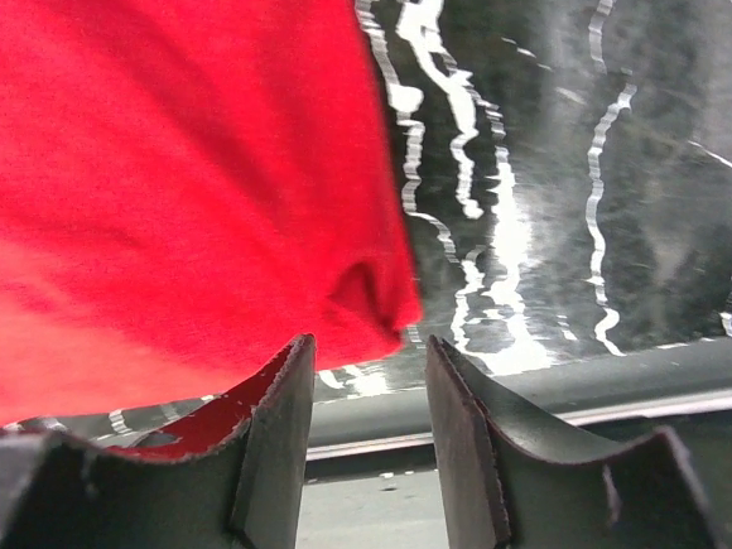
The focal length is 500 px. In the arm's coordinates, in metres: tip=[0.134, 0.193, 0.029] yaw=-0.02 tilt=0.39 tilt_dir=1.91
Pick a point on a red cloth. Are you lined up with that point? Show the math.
Red cloth: at (183, 197)
Where the gripper would land: (375, 322)
Offset right in the picture ≈ -0.054 m
Offset up in the picture ≈ 0.043 m
Picture right, in the arm's axes = (cos(yaw), sin(yaw)) = (cos(-0.02), sin(-0.02)) = (1.000, -0.020)
Picture up, in the arm's axes = (-sin(yaw), cos(yaw)) = (0.020, 1.000)
Move = offset right * picture right + offset up * picture up = -0.054 * (1.000, -0.020) + 0.043 * (0.020, 1.000) = (-0.053, 0.044) m
Target = tip + move = (0.134, 0.193) + (-0.053, 0.044) = (0.081, 0.237) m
Distance to move = sqrt((-0.053)^2 + 0.044^2) = 0.069 m
Lined up (within 0.02 m)? 0.069 >= 0.02, so no
